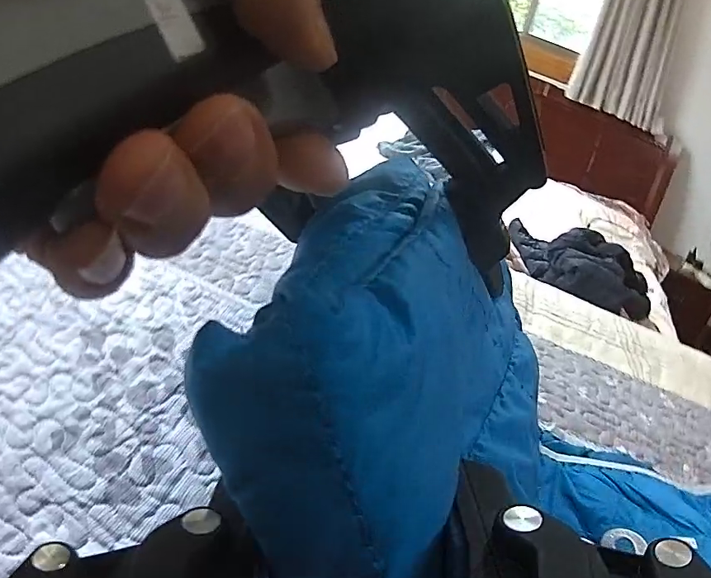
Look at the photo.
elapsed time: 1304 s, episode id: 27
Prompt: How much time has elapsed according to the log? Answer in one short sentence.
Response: The elapsed time is 1304 s.

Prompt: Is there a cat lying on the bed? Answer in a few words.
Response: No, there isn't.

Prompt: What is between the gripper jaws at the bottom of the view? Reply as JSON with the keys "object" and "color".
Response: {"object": "padded fabric garment", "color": "blue"}

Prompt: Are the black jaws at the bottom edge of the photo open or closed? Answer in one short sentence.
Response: The jaws are open, with a gap between them.

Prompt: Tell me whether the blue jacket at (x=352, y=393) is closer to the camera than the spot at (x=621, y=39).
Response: yes

